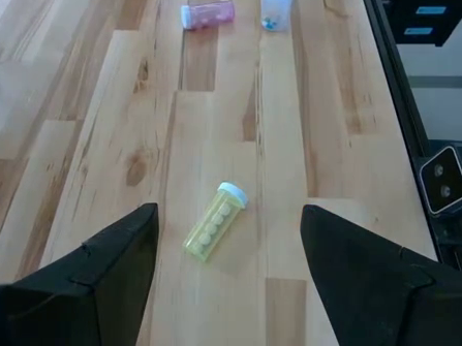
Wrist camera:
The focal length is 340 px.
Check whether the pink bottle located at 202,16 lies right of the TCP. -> no
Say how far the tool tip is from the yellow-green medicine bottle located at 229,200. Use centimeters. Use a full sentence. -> Distance from the claw tips to the yellow-green medicine bottle located at 229,200 is estimated at 18.1 cm.
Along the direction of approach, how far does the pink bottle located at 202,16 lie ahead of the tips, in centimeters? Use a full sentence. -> The approach depth from the fingertips to the pink bottle located at 202,16 is about 34.0 cm.
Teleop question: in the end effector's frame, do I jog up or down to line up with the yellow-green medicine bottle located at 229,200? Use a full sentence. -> In the gripper's own frame, the vertical direction toward the yellow-green medicine bottle located at 229,200 is down.
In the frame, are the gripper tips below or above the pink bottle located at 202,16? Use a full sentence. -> The gripper tips appear below the pink bottle located at 202,16 in the frame.
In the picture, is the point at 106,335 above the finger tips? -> No.
